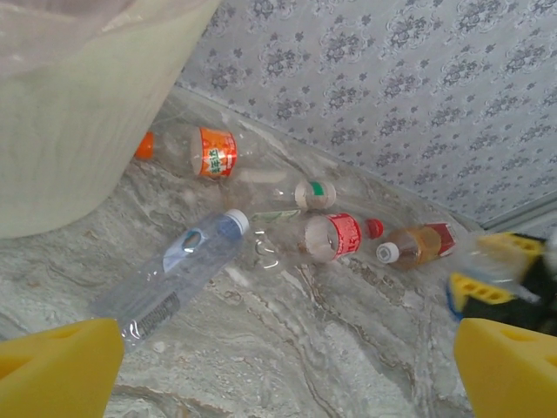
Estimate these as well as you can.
If I drag the red-labelled bottle located at (335, 236) straight toward the orange-labelled bottle located at (204, 150), which way does it move in the image, right or left?
Answer: Left
From the camera's view, which side of the green-banded bottle located at (295, 193) faces away from the blue-labelled bottle located at (175, 275), right or left, so a sideways reach there won't hit the blue-labelled bottle located at (175, 275)?
Answer: Right
Discarding the one that sits lower in the picture, which of the blue-labelled bottle located at (175, 275) or the orange-labelled bottle located at (204, 150) is kept?
Answer: The orange-labelled bottle
To widen the gap between the blue-labelled bottle located at (175, 275) and the green-banded bottle located at (295, 193) by moving only the blue-labelled bottle located at (175, 275), should it be shoved right or left in the image?
Answer: Left
